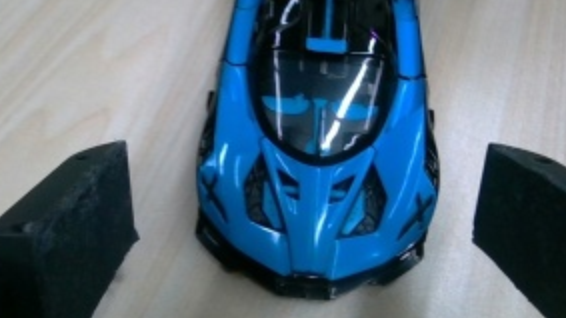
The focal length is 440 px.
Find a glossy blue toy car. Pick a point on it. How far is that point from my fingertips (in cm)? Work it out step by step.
Where the fingertips would meet: at (303, 164), depth ≈ 11.4 cm
Glossy blue toy car: at (317, 177), depth ≈ 11.9 cm
Ahead = object depth - fingertip depth = 11.9 - 11.4 = 0.5 cm
Right of the fingertips ≈ 0.4 cm
Down from the fingertips ≈ 0.4 cm
Distance = √(ahead² + right² + down²) = √(0.5² + 0.4² + 0.4²) = 0.8 cm
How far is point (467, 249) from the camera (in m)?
0.131
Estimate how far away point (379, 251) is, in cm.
11.4
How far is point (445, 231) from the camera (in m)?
0.134
